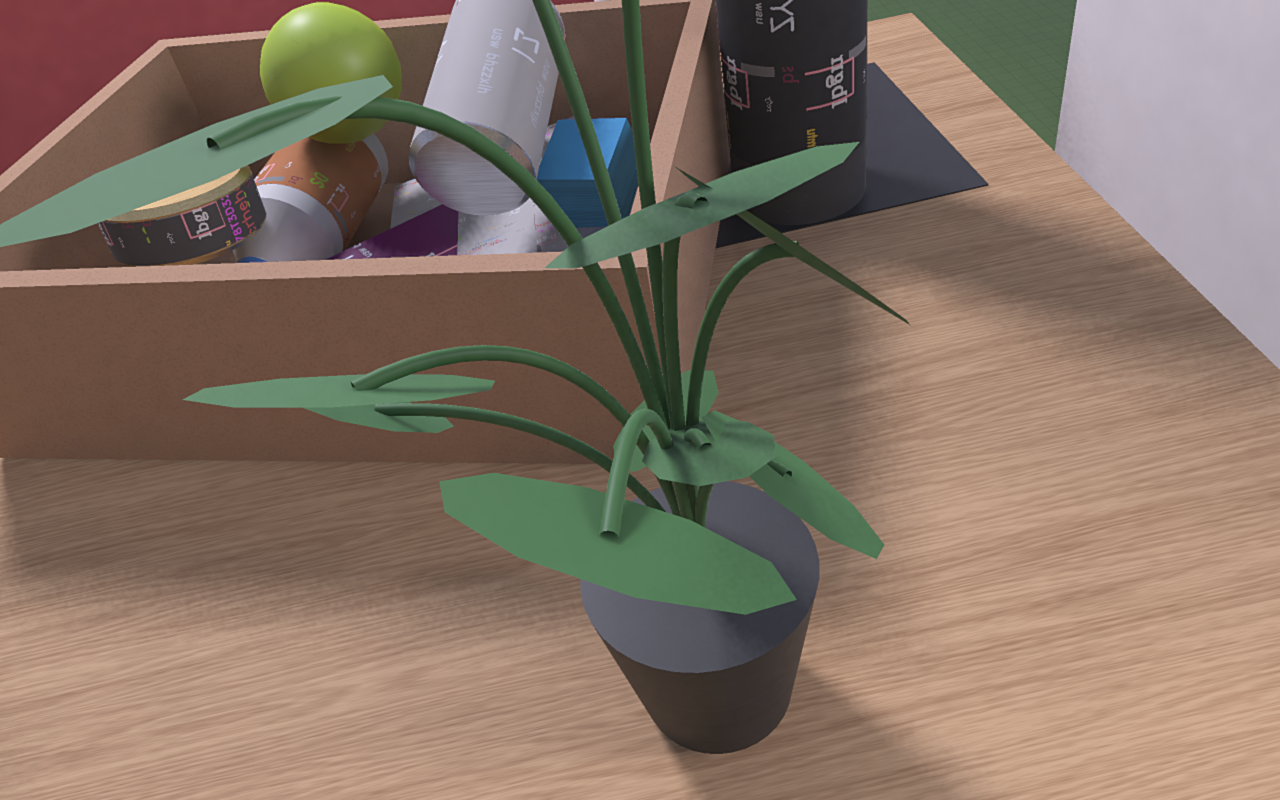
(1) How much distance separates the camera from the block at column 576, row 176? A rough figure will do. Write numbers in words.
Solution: Fifty-three centimetres
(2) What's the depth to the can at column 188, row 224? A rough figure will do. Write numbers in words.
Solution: Fifty-three centimetres
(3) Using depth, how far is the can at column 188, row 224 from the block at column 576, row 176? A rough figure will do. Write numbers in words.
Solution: Twenty-one centimetres
